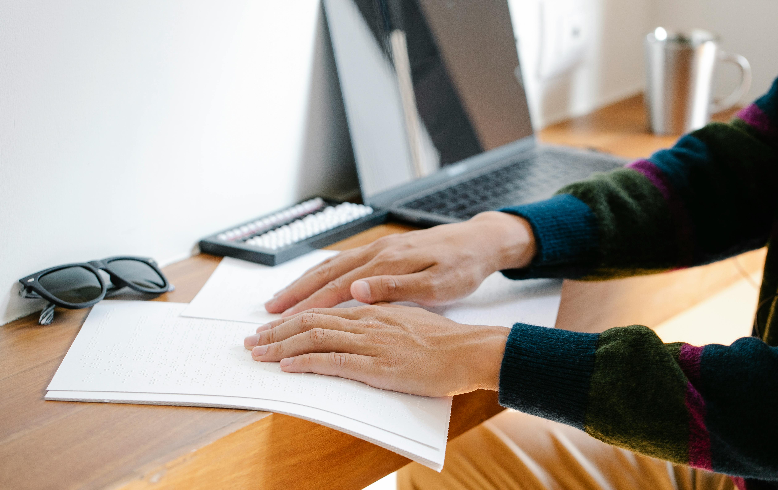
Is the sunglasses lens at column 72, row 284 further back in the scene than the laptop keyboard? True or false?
false
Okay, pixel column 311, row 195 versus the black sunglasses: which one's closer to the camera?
the black sunglasses
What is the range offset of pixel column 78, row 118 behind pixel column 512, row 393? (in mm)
104 millimeters
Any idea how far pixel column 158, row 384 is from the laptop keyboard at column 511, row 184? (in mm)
494 millimeters
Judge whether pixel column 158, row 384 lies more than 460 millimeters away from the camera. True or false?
true
